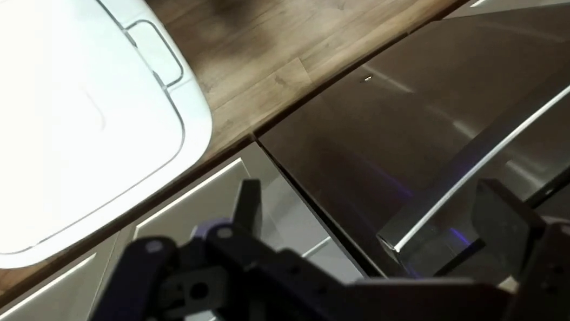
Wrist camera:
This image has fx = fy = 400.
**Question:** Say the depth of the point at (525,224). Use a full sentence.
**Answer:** The camera is separated from the point at (525,224) by 12.5 centimetres.

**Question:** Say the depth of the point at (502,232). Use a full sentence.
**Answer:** The camera is separated from the point at (502,232) by 13.9 centimetres.

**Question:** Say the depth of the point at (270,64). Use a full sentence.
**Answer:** The camera is separated from the point at (270,64) by 110.3 centimetres.

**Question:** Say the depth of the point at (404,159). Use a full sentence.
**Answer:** The camera is separated from the point at (404,159) by 55.8 centimetres.

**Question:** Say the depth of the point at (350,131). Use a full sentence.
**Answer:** The camera is separated from the point at (350,131) by 73.2 centimetres.

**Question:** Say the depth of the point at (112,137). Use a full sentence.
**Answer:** The camera is separated from the point at (112,137) by 53.5 centimetres.

